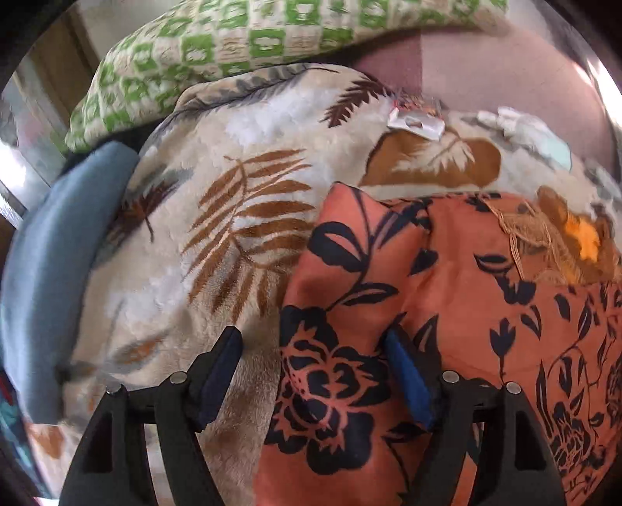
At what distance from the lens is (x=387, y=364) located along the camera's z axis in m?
0.099

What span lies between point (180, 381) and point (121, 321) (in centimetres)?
12.2

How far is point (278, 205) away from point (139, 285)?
0.126 m

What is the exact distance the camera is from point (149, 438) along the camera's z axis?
0.092 meters

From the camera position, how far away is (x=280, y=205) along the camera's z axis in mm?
162

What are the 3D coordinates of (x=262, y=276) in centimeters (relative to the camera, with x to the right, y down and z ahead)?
(-2.8, 0.6, 14.0)

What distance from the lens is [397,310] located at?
108 mm

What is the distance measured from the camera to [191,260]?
0.153 m

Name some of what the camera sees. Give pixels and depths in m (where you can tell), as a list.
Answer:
- green checked pillow (233,43)
- small plastic packet (416,125): 0.199 m
- blue cushion (58,253)
- cream leaf-patterned blanket (233,195): 0.173 m

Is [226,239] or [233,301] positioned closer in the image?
[233,301]

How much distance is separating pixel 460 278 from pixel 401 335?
0.154 feet

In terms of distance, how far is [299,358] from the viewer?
93mm

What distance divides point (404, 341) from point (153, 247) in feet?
0.629

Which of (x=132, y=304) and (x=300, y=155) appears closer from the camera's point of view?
(x=132, y=304)

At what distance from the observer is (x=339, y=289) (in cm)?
10.8

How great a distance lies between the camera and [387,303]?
107 mm

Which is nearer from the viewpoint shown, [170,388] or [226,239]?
[170,388]

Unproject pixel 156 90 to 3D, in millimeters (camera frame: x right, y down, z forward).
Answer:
(-198, -228, 194)
